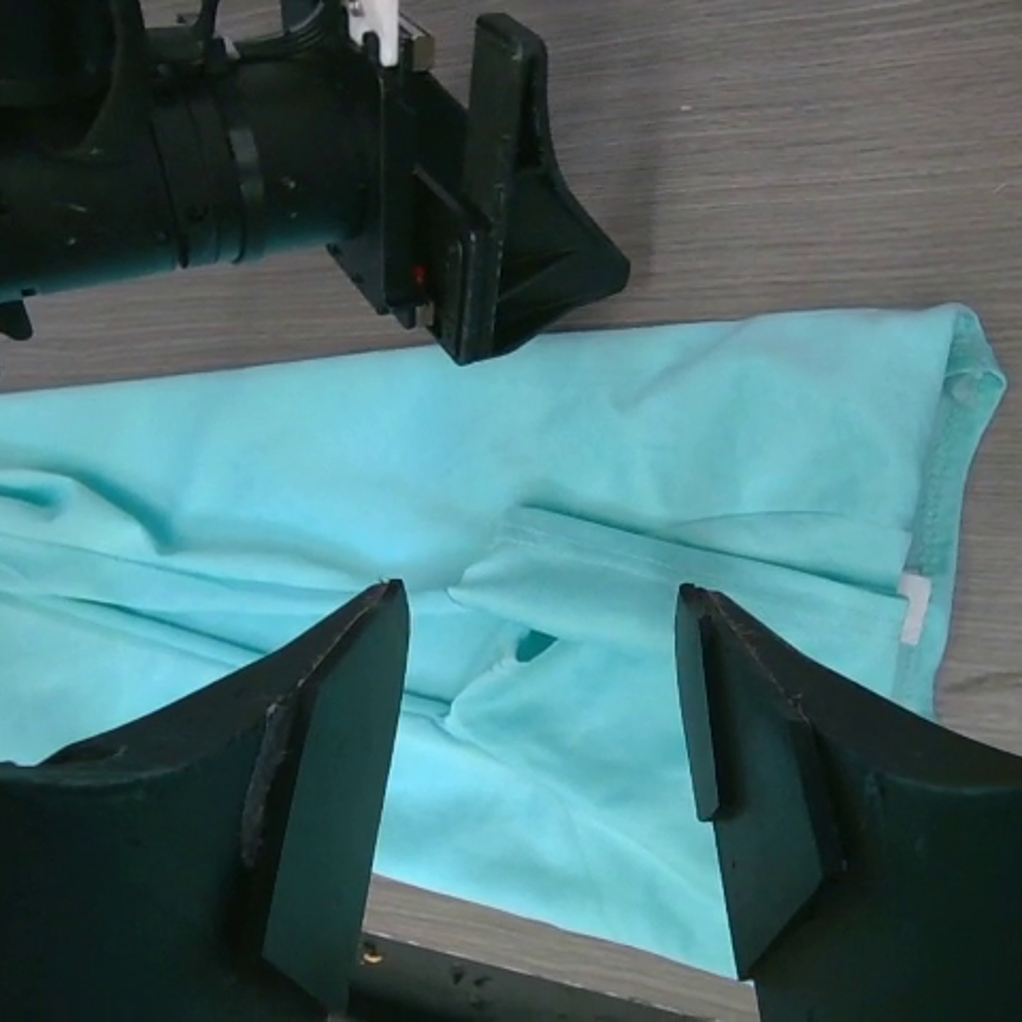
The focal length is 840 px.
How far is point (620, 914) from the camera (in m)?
0.341
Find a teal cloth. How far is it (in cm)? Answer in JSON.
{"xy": [92, 548], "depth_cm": 43.5}
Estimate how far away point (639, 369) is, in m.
0.337
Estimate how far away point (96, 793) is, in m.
0.052
